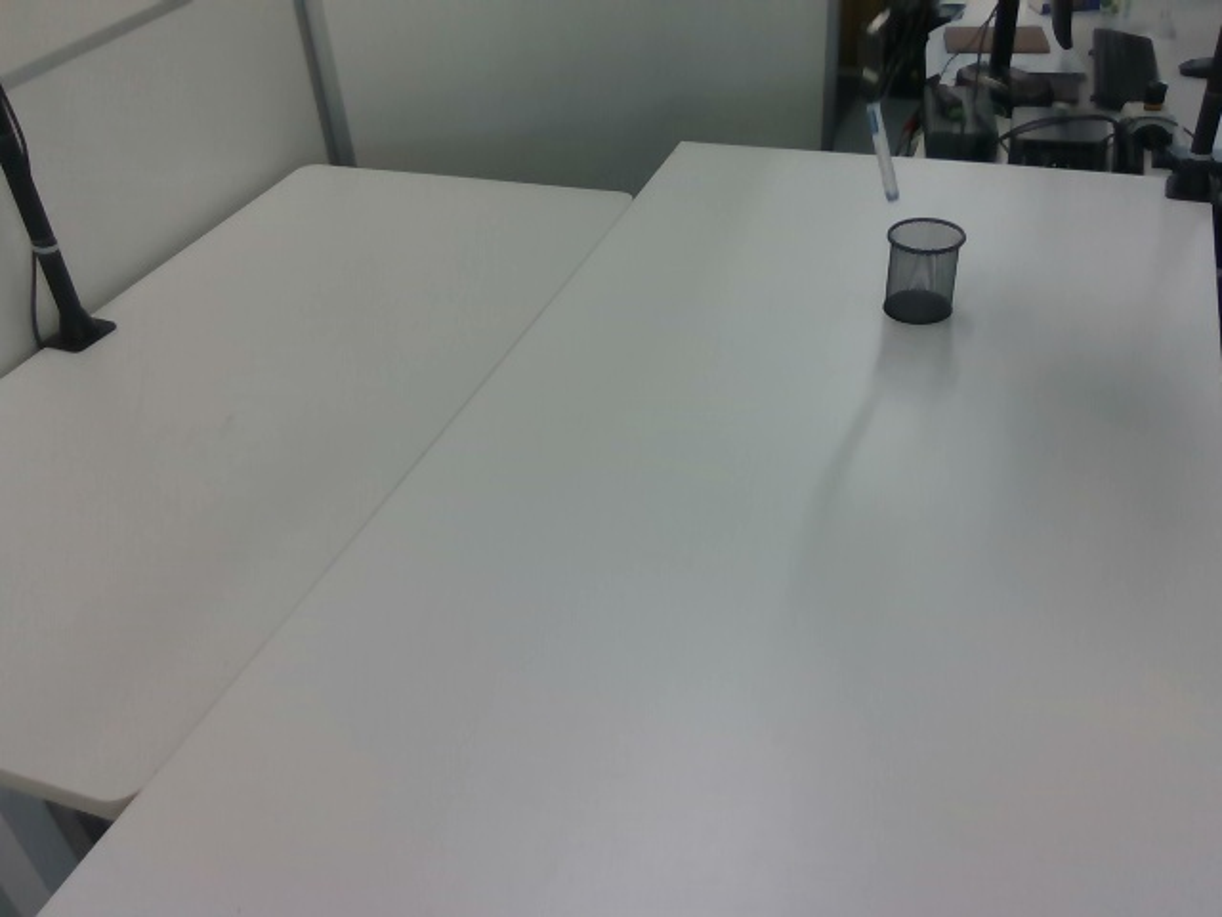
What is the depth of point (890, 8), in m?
1.221
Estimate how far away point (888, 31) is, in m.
1.238
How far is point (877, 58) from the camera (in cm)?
124.4
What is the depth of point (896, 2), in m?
1.213
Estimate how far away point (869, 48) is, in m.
1.242
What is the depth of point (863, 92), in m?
1.306
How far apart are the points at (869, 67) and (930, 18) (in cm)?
9.8
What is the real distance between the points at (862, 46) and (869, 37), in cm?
2.1
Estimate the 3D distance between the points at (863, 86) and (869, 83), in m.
0.009
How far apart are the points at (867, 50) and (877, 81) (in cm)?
5.8
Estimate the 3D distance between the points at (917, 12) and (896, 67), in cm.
7.0
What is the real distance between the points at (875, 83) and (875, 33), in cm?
8.0
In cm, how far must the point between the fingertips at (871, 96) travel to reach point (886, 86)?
1.9
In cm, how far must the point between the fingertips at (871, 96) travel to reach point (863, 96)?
2.2
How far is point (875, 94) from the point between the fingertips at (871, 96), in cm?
2.2
